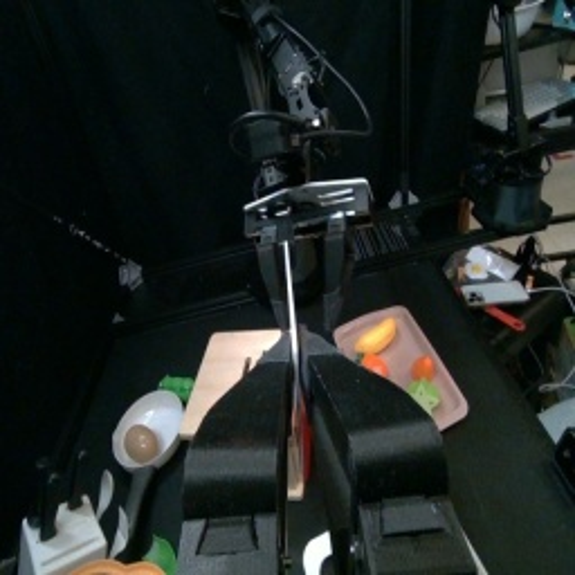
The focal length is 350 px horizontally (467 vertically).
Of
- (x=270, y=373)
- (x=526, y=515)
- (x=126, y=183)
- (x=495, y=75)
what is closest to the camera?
(x=270, y=373)

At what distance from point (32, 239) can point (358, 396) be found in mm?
720

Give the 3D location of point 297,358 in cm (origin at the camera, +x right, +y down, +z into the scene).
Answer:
(0.6, 2.0, 13.5)

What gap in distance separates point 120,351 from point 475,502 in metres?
0.712

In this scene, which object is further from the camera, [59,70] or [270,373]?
[59,70]

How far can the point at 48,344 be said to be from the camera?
2.075ft

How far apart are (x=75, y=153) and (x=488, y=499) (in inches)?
36.30

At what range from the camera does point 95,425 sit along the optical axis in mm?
655

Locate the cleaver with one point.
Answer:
[293,338]

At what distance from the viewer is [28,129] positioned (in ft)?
2.141

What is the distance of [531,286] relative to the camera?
931 mm

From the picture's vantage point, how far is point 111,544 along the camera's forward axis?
419 millimetres

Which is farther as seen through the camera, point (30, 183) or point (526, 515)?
point (30, 183)

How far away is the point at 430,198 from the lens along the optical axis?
951mm

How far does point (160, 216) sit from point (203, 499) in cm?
93.1

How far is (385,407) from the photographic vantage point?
8.2 cm

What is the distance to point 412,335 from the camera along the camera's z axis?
64.8 cm

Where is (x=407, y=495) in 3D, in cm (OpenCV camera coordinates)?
(2.6, 3.1, 7.1)
